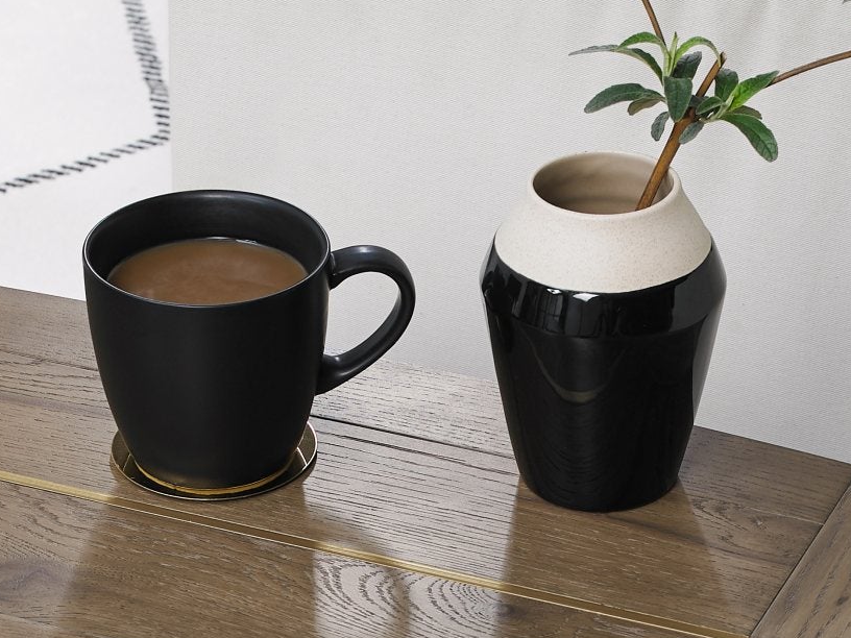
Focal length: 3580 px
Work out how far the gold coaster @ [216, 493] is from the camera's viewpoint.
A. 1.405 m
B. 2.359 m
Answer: A. 1.405 m
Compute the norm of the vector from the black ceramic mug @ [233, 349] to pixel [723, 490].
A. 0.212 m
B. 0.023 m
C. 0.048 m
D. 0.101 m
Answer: A. 0.212 m
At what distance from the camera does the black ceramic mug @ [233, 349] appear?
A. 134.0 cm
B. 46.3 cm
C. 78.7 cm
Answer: A. 134.0 cm
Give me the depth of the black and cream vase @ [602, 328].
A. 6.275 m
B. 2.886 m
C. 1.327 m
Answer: C. 1.327 m
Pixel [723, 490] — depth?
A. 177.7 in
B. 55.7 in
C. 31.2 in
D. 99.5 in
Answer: B. 55.7 in
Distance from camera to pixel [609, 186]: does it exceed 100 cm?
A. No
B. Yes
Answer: B. Yes
